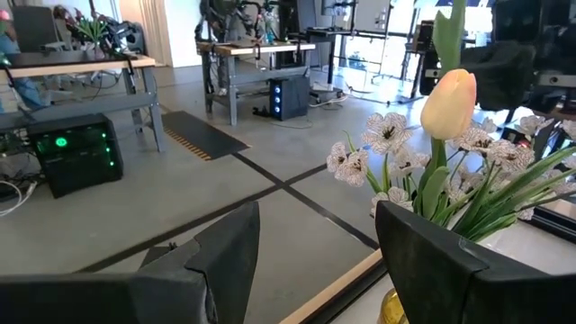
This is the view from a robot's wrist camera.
To point my fingers straight at the yellow vase at pixel x=389, y=310, up or down in my image?
down

For the hand to aim right at the cream tulip at pixel x=451, y=103, up or down according to its camera?
up

distance camera the cream tulip at pixel x=451, y=103
Give it in cm.
~19.2 centimetres

